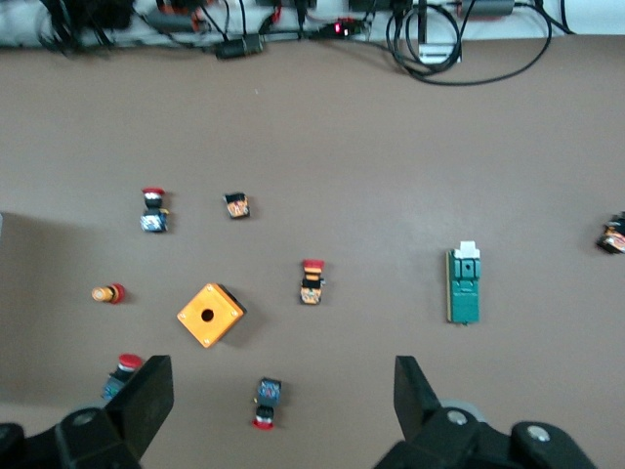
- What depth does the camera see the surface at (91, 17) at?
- ~0.719 metres.
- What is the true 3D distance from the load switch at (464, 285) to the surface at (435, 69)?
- ~0.399 metres.
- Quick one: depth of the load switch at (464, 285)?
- ~0.624 metres.
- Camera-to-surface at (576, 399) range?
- ~0.620 metres.
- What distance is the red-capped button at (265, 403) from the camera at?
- ~0.632 metres.
